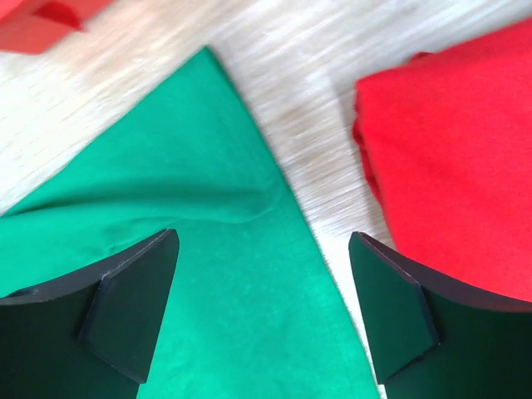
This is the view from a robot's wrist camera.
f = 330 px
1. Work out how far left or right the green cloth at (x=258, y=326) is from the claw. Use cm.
left: 0.5 cm
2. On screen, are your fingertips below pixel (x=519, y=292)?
no
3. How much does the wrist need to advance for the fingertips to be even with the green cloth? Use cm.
~1.5 cm
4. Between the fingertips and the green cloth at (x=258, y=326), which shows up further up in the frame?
the fingertips
